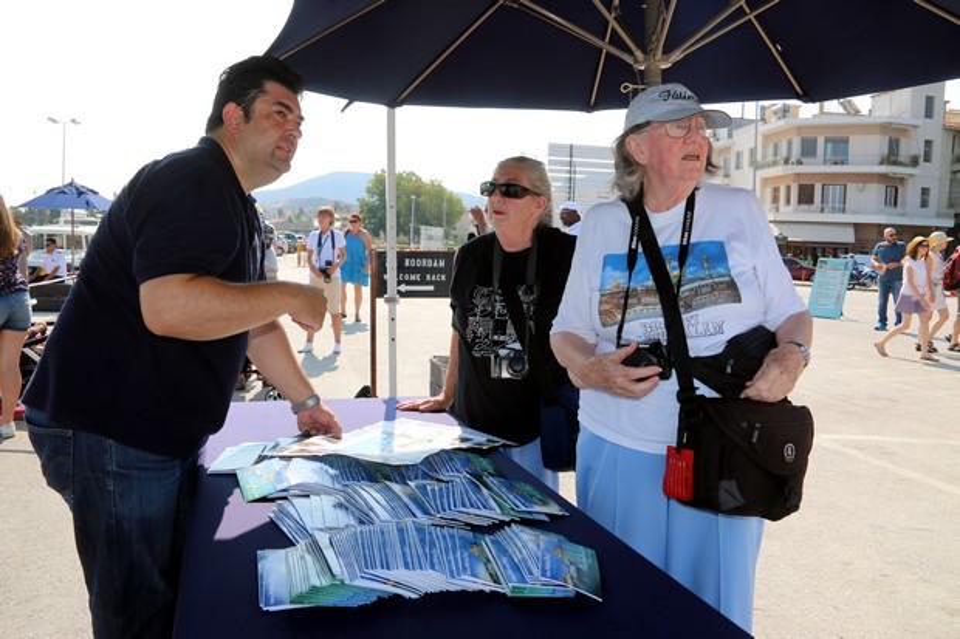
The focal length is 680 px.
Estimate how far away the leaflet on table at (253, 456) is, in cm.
210.4
